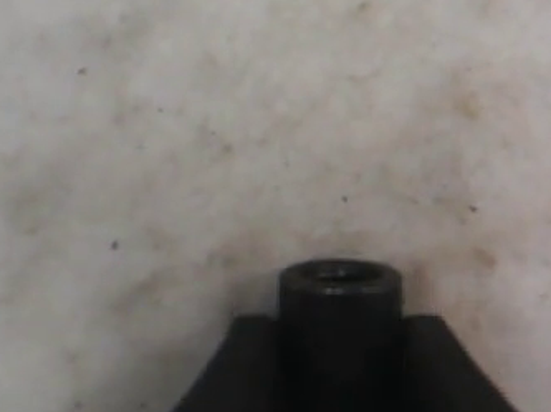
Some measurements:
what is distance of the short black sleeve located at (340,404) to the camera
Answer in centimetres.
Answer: 10.8
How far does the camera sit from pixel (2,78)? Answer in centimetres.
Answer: 11.2
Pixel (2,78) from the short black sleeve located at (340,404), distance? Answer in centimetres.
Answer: 6.3
